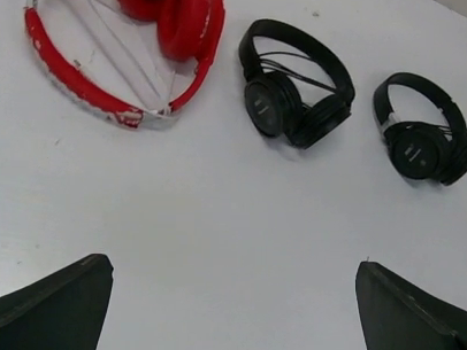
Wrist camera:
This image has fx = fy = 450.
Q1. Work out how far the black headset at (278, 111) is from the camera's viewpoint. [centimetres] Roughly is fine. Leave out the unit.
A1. 45

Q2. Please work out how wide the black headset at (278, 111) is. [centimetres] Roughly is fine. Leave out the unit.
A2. 13

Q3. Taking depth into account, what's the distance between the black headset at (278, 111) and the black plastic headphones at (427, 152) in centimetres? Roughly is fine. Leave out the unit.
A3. 21

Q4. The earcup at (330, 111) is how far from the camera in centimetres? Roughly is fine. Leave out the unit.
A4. 48

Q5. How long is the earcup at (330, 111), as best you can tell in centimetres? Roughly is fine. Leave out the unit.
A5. 7

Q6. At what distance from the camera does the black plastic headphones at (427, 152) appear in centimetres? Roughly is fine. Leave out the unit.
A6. 55

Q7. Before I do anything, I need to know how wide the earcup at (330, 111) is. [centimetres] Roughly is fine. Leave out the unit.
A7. 3

